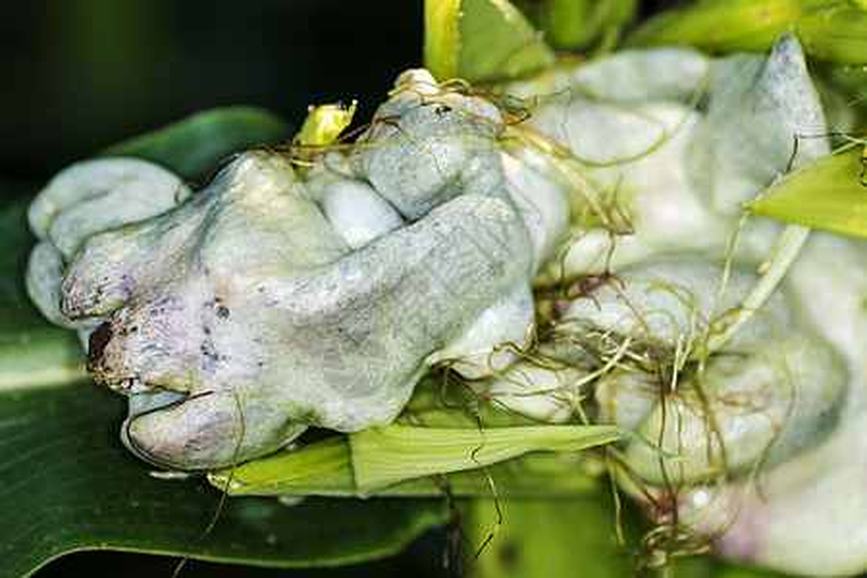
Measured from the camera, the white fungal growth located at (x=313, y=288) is 0.226 m away.
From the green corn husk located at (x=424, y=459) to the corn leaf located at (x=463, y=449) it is 0.008 m.
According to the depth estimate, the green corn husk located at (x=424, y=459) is 0.237 m from the camera.
